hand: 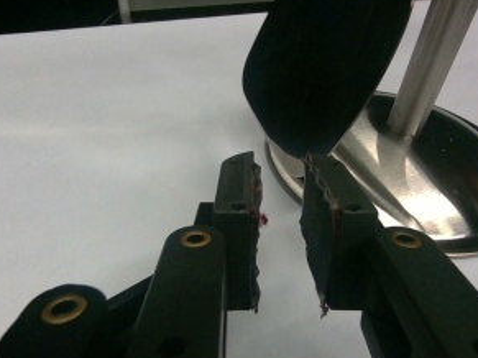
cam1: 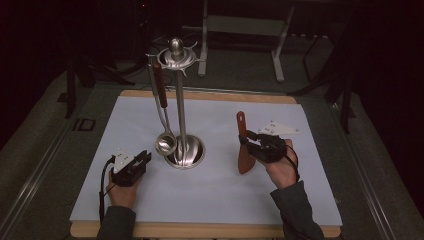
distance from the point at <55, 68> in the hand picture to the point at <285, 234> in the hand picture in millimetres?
I'd say 218 millimeters.

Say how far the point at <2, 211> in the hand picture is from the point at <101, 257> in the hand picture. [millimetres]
The distance is about 55 millimeters.

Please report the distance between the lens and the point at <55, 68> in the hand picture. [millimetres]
Roughly 264 millimeters.

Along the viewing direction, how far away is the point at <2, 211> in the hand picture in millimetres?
Around 159 millimeters.

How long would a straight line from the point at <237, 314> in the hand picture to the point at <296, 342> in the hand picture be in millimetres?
I'd say 22 millimeters.

